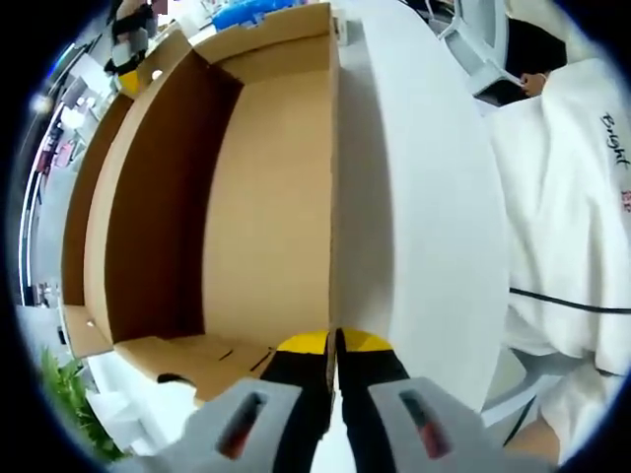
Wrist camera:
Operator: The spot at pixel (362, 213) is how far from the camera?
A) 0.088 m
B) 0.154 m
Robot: B
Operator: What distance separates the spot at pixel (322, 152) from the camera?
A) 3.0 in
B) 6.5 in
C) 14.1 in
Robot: B
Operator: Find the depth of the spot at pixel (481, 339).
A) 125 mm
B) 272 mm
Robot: A
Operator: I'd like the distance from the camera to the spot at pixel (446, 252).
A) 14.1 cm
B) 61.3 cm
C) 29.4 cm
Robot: A
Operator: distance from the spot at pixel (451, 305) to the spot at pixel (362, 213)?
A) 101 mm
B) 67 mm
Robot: A
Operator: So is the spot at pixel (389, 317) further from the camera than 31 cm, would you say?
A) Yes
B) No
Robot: B
